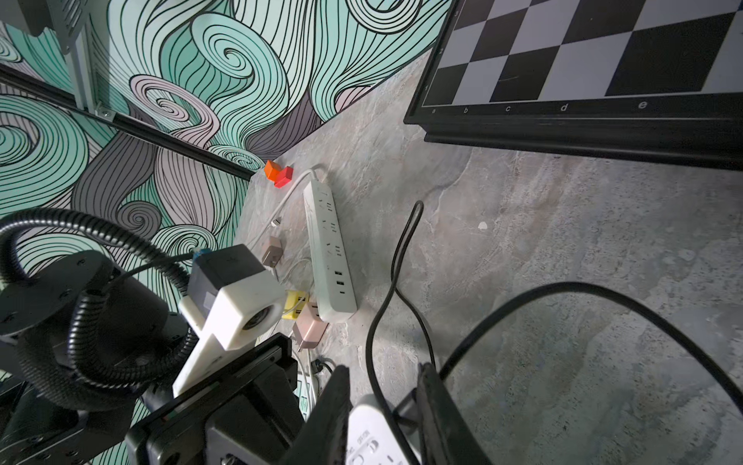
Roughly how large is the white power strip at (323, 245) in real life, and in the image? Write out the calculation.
Actual span ≈ 21.8 cm
Endpoints: (310, 179), (340, 322)
Span in the image = √((340 - 310)² + (322 - 179)²) = 146 px
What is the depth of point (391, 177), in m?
0.35
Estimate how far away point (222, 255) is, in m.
0.15
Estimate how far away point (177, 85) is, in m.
0.57
